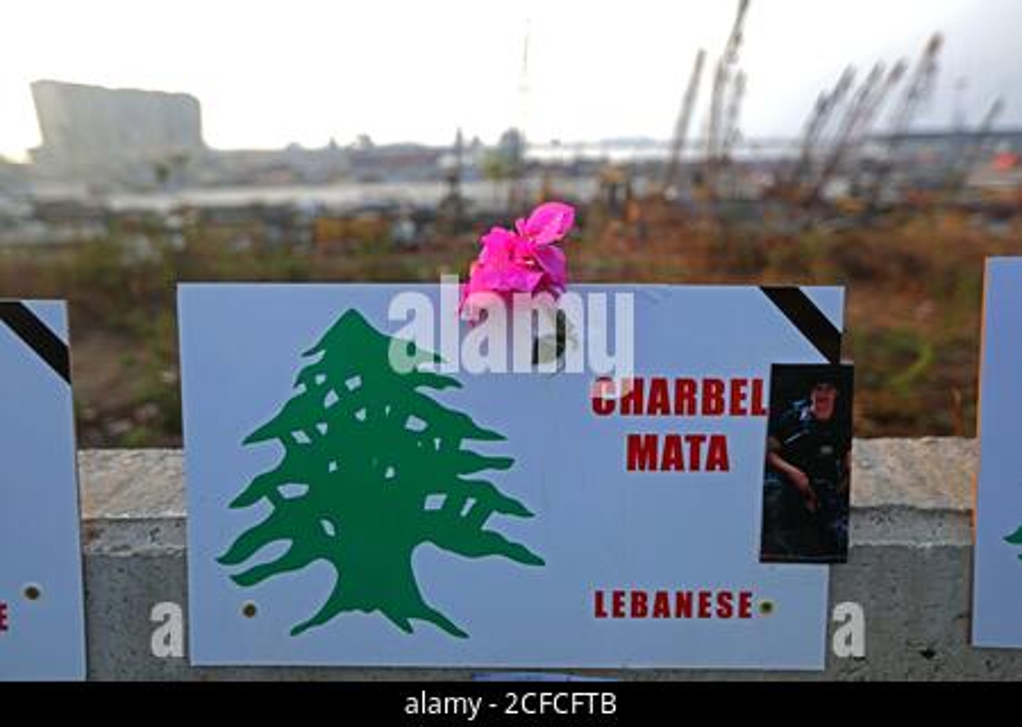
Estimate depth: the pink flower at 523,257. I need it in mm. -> about 964 mm
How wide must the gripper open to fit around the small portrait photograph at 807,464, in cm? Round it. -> about 7 cm
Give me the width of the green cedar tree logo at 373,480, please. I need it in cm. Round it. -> about 24 cm
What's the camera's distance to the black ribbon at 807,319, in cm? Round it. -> about 96 cm
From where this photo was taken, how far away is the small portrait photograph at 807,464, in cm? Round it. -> about 98 cm
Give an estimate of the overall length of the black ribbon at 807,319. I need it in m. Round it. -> about 0.08 m
